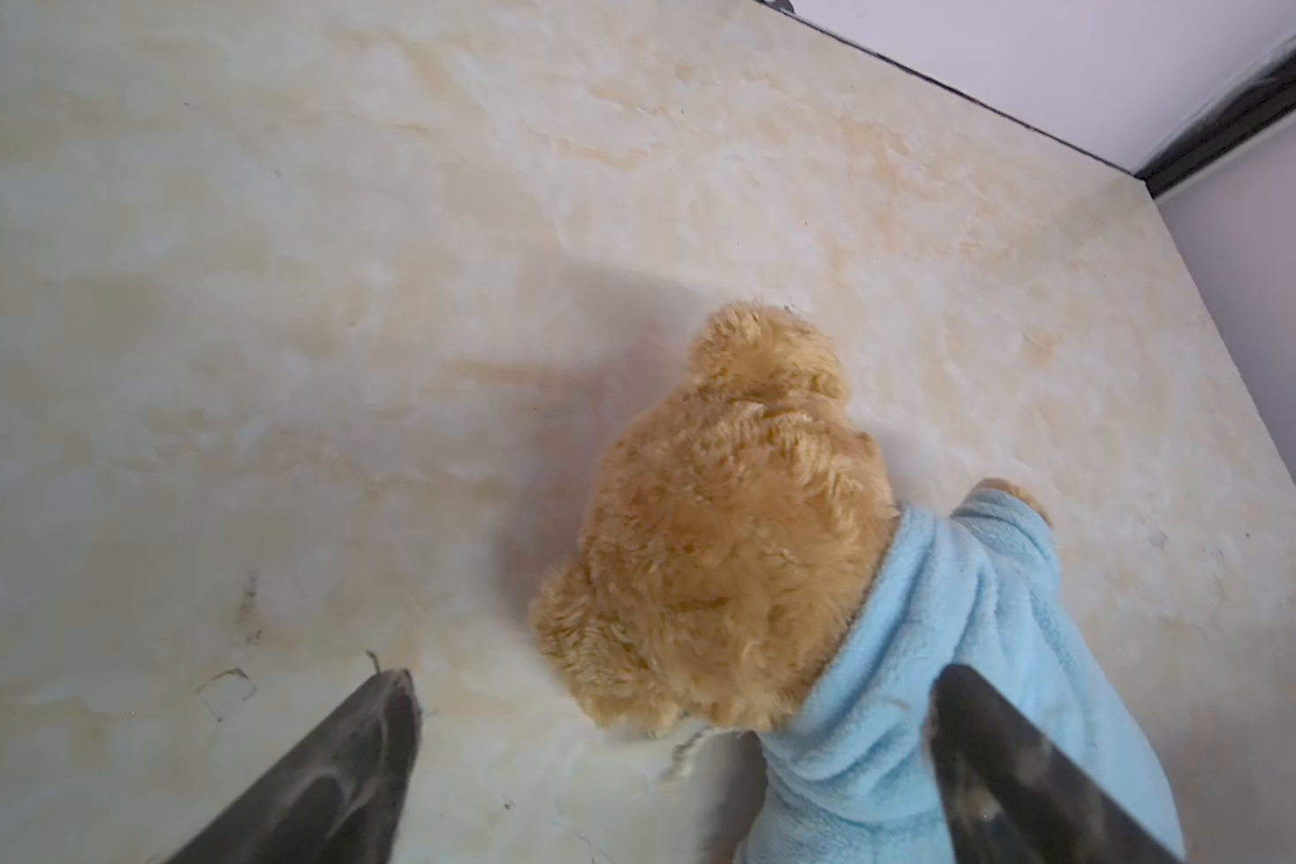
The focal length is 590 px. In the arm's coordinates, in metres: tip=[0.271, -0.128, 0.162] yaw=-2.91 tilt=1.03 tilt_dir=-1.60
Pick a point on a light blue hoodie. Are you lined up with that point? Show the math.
Light blue hoodie: at (848, 841)
Going straight down, the gripper lands at: (494, 722)
Offset right in the picture ≈ 0.103 m
Offset up in the picture ≈ -0.031 m
Picture right, in the arm's axes = (cos(yaw), sin(yaw)) = (cos(-2.91), sin(-2.91)) = (-0.973, -0.230)
Picture up, in the arm's axes = (-sin(yaw), cos(yaw)) = (0.230, -0.973)
Move = offset right × picture right + offset up × picture up = 0.103 × (-0.973, -0.230) + (-0.031) × (0.230, -0.973) = (-0.107, 0.006) m
Goal = tip + move = (0.271, -0.128) + (-0.107, 0.006) = (0.164, -0.122) m
Distance to move = √((-0.107)² + 0.006²) = 0.107 m
Lined up (within 0.02 m)? 0.107 ≥ 0.02, so no
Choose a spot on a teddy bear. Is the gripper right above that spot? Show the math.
Teddy bear: at (766, 602)
Going straight down, the gripper lands at: (494, 722)
Offset right in the picture ≈ 0.061 m
Offset up in the picture ≈ 0.029 m
Picture right, in the arm's axes = (cos(yaw), sin(yaw)) = (cos(-2.91), sin(-2.91)) = (-0.973, -0.230)
Picture up, in the arm's axes = (-sin(yaw), cos(yaw)) = (0.230, -0.973)
Move = offset right × picture right + offset up × picture up = 0.061 × (-0.973, -0.230) + 0.029 × (0.230, -0.973) = (-0.053, -0.042) m
Goal = tip + move = (0.271, -0.128) + (-0.053, -0.042) = (0.218, -0.170) m
Distance to move = √((-0.053)² + (-0.042)²) = 0.068 m
Lined up (within 0.02 m)? 0.068 ≥ 0.02, so no
